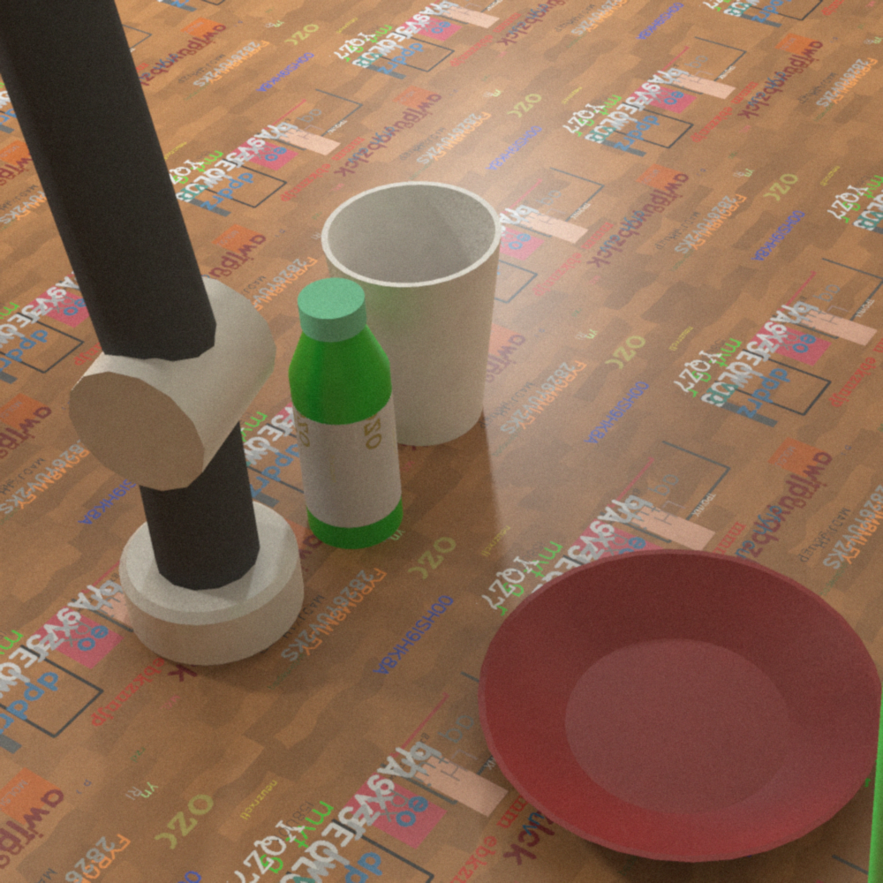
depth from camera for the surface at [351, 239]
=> approximately 91.6 centimetres
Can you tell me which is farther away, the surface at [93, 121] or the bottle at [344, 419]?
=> the bottle at [344, 419]
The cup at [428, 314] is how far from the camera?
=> approximately 86.8 centimetres
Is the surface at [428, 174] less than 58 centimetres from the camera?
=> no
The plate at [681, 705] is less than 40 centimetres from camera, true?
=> no
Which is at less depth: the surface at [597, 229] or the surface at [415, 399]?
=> the surface at [415, 399]
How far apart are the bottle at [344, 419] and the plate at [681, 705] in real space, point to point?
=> approximately 19.7 centimetres
